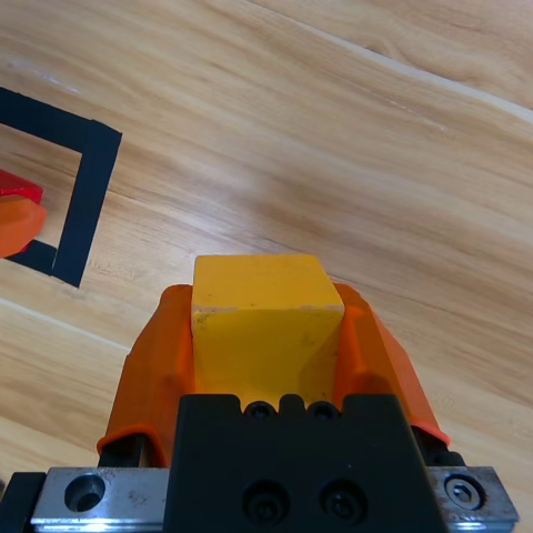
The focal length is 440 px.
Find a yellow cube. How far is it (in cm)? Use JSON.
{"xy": [268, 311], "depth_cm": 12.0}
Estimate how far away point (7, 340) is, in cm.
29.8
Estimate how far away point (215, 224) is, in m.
0.262
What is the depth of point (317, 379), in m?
0.132
